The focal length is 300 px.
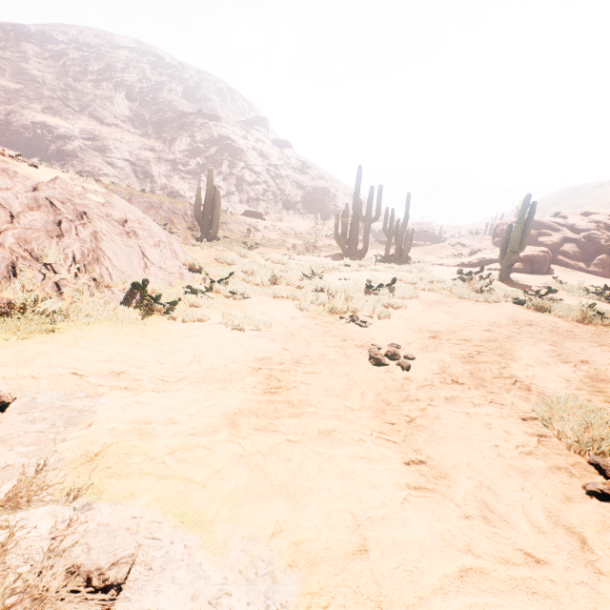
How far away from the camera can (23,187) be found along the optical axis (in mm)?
4766

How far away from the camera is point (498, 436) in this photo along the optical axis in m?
2.38

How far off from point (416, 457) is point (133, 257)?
5849 mm

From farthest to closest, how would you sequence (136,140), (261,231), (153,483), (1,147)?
(136,140)
(1,147)
(261,231)
(153,483)

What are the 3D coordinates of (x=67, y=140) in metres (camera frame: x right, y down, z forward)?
(-31.46, -21.75, 40.34)

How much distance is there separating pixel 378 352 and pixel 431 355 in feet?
2.72

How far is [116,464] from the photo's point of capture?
59.5 inches

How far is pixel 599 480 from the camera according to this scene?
6.42 feet

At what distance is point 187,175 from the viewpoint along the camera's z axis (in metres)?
46.3

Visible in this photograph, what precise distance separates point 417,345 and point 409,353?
0.54 metres

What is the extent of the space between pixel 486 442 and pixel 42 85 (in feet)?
253

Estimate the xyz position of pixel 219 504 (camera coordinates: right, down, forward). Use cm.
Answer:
(-40, 93, 142)

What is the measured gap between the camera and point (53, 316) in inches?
136

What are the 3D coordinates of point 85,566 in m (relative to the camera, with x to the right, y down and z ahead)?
(-0.68, 0.81, 0.94)

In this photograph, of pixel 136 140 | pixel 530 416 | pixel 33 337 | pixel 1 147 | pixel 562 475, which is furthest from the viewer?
pixel 136 140

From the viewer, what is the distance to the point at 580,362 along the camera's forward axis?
420 cm

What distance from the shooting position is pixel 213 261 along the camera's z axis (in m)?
10.7

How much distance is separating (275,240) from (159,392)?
25720 mm

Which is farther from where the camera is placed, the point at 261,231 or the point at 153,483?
the point at 261,231

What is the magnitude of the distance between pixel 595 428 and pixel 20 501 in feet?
12.1

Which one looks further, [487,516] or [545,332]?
[545,332]

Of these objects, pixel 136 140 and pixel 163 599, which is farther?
pixel 136 140

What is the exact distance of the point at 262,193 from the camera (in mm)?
47625
